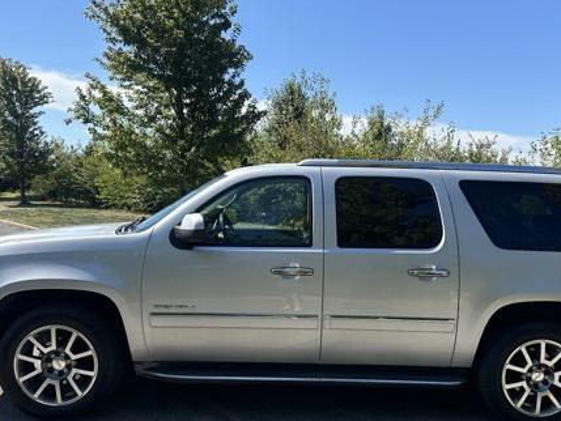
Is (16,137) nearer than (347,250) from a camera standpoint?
No

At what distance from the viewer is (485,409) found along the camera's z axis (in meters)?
4.64

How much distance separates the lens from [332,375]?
4.27 metres

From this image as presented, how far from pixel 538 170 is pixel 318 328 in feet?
6.75

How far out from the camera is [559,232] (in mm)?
4380

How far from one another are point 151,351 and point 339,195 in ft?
5.70

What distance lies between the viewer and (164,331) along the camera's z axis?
14.3ft

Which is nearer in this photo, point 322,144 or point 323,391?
point 323,391

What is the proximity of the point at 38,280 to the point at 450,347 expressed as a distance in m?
2.91

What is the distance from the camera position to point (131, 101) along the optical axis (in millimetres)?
18017

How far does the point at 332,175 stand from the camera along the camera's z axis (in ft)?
14.9

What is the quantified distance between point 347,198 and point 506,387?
1786 mm

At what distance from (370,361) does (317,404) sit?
704 millimetres

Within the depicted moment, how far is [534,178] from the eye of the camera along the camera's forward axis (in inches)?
177

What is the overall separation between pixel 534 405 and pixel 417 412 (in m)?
0.86

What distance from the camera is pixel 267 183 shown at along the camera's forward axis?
4.56 m

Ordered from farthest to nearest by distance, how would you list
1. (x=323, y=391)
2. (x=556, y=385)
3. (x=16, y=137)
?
(x=16, y=137)
(x=323, y=391)
(x=556, y=385)

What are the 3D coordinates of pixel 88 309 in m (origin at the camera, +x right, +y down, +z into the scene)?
(-1.36, 0.71, 4.48)

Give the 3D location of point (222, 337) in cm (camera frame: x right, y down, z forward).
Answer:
(-40, 90, 434)

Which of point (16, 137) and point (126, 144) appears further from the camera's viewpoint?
point (16, 137)

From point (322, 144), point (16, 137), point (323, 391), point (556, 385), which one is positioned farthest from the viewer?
point (16, 137)

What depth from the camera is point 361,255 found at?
14.1ft

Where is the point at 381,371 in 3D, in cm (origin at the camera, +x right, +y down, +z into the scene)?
(72, 115, 431)
